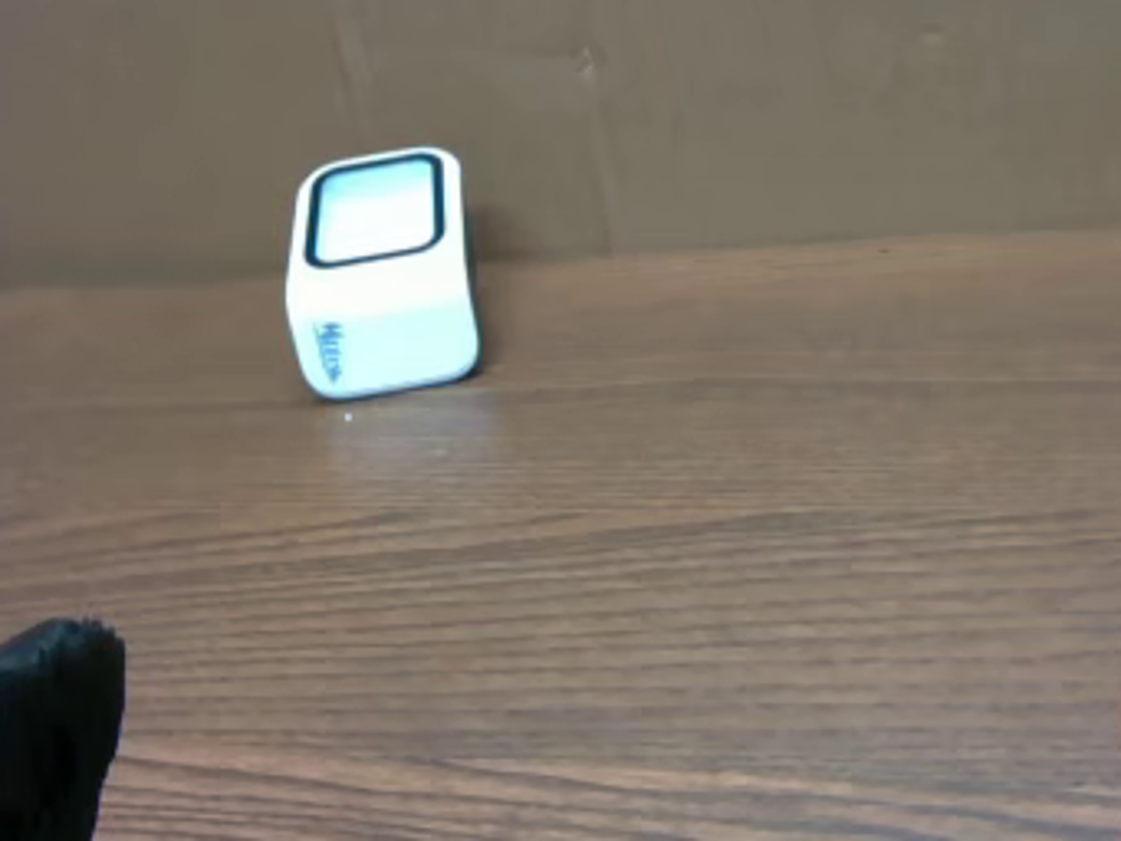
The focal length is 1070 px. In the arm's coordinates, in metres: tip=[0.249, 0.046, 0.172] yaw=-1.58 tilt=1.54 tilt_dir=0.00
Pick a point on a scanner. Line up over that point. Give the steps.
Scanner: at (382, 274)
Where the gripper would land: below the image
Offset right in the image ≈ -0.141 m
Offset up in the image ≈ 0.387 m
Image right, in the arm's axes = (cos(yaw), sin(yaw)) = (cos(-1.58), sin(-1.58)) = (-0.009, -1.000)
Image up, in the arm's axes = (-sin(yaw), cos(yaw)) = (1.000, -0.009)
Move = offset right * image right + offset up * image up = -0.141 * (-0.009, -1.000) + 0.387 * (1.000, -0.009) = (0.388, 0.138) m
Target = tip + move = (0.249, 0.046) + (0.388, 0.138) = (0.637, 0.184) m
Distance to move = sqrt(0.388^2 + 0.138^2) = 0.412 m
Lined up already (within 0.02 m)? 0.412 >= 0.02, so no
